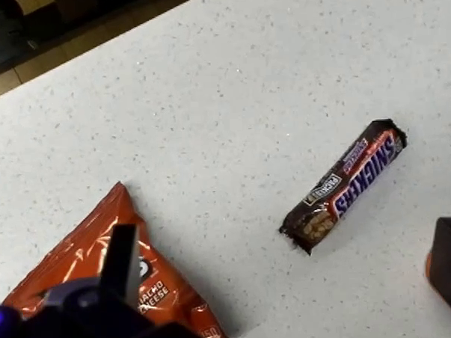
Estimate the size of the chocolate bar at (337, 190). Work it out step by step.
Physical span ≈ 12.5 cm
Edge pixels: (293, 240), (395, 126)
Span in the image = sqrt((395 - 293)^2 + (240 - 126)^2) = 153 px
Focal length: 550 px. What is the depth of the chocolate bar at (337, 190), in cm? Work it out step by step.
Depth = focal length * physical span / span in the image = 550 * 12.5 / 153 = 44.9 cm
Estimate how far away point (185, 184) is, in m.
0.447
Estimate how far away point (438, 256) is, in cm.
15.7
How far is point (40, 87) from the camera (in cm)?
42.6
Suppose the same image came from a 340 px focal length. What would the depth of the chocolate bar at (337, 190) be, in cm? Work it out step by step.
Depth = focal length * physical span / span in the image = 340 * 12.5 / 153 = 27.8 cm
